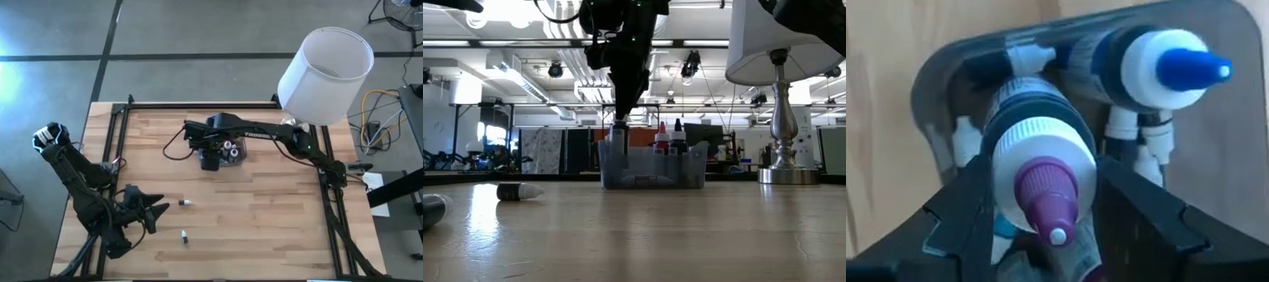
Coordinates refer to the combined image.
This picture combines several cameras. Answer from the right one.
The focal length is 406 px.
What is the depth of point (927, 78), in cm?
22.0
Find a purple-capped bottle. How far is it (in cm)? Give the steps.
Pixel: (1045, 179)
Edges: (992, 161), (1094, 161)
Span in pixels = 1094 - 992 = 102 px
Real span ≈ 2.5 cm
Depth = focal length · real span / span in pixels = 406 · 2.5 / 102 = 10.0 cm
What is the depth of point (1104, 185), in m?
0.094
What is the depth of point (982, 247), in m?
0.079
